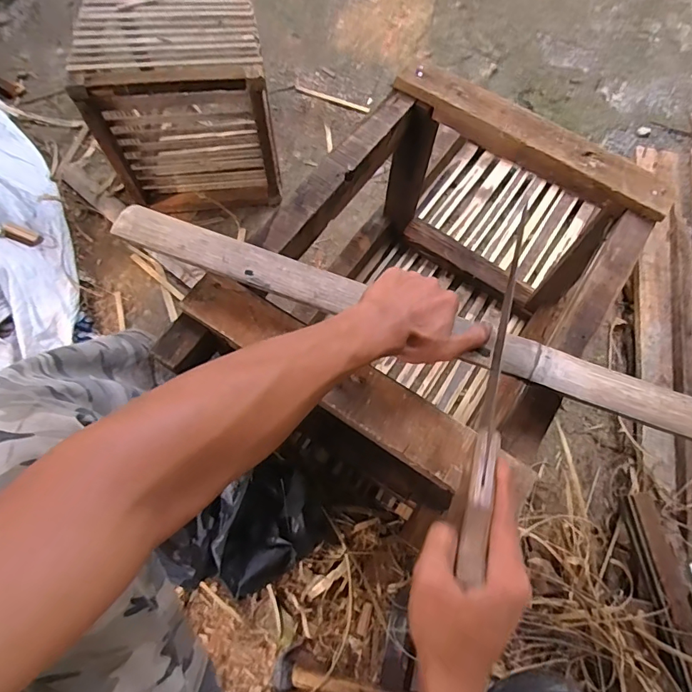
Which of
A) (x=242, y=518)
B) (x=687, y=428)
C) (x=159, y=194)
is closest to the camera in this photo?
(x=687, y=428)

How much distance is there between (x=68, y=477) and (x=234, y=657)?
26.08 inches

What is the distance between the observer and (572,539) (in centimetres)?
71.5

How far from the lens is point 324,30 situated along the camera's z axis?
4.006 feet

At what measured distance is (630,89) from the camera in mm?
1161

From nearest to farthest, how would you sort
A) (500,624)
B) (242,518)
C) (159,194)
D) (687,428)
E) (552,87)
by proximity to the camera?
(500,624) < (687,428) < (242,518) < (159,194) < (552,87)

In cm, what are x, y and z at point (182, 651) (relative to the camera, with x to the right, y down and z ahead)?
(-14.2, 26.6, 40.3)

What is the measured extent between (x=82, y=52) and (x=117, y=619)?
834 mm

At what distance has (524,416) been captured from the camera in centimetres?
49.1

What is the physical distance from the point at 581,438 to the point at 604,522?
0.474ft

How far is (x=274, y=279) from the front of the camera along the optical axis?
18.40 inches

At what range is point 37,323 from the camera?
0.841 m

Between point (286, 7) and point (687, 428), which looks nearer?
point (687, 428)

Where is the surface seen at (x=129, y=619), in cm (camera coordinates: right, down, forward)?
(-16.3, 20.6, 35.0)

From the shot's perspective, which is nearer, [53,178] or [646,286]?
[646,286]

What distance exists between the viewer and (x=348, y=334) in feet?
1.165

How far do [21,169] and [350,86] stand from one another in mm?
780

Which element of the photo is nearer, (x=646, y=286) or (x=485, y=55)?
(x=646, y=286)

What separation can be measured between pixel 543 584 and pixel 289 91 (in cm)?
118.7

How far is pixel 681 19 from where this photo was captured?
125.9 cm

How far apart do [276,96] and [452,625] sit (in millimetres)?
1180

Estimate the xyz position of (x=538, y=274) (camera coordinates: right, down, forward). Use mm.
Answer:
(404, -149, 943)

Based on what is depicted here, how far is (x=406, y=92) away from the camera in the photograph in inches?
25.52
